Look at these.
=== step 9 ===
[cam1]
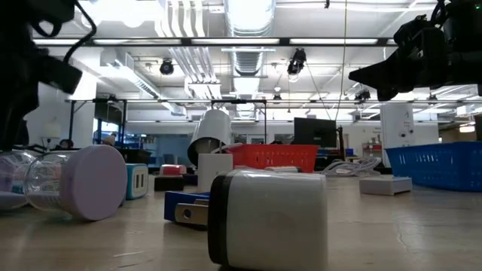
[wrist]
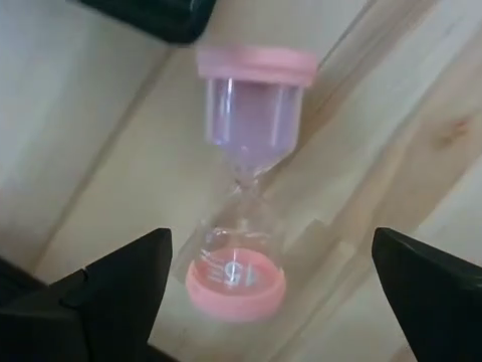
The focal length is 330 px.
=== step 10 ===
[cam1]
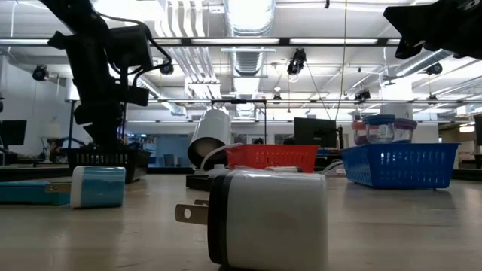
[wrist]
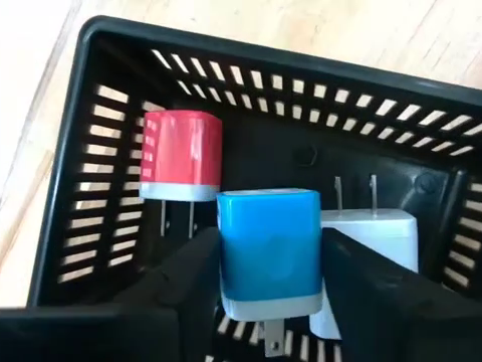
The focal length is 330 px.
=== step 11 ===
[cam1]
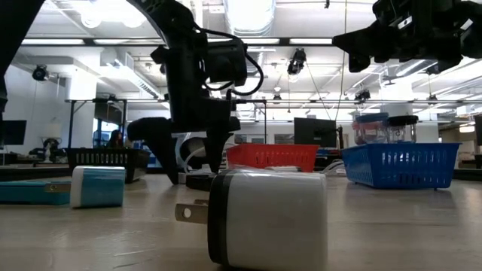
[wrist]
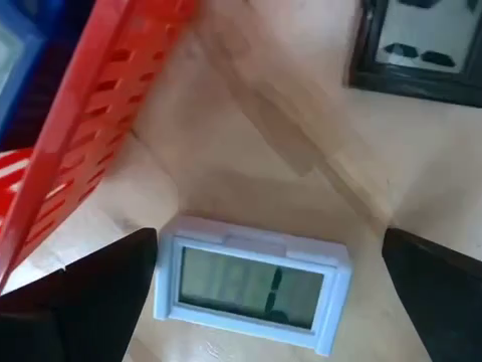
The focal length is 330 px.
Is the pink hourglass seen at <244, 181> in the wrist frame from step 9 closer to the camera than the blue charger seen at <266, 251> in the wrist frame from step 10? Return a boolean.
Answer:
False
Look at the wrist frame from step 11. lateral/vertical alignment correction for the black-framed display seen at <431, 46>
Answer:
Right 3.6 centimeters / up 6.0 centimeters.
